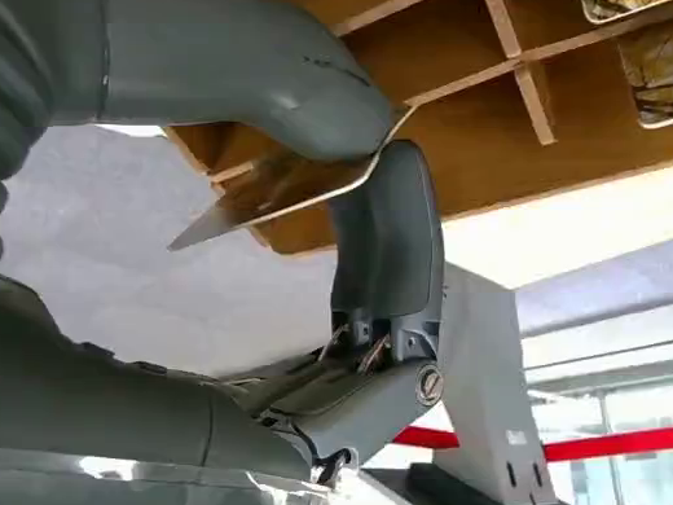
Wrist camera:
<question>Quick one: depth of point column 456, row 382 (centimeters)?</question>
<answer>123.0 centimeters, roughly.</answer>
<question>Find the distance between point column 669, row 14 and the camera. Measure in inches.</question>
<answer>Roughly 4.7 inches from the viewpoint.</answer>
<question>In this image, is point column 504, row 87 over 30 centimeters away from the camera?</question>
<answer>No.</answer>
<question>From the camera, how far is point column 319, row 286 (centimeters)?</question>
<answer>The depth is 271.6 centimeters.</answer>
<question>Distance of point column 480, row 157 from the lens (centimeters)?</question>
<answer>16.5 centimeters or so.</answer>
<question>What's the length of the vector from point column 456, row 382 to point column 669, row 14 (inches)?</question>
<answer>About 46.4 inches, straight-line.</answer>
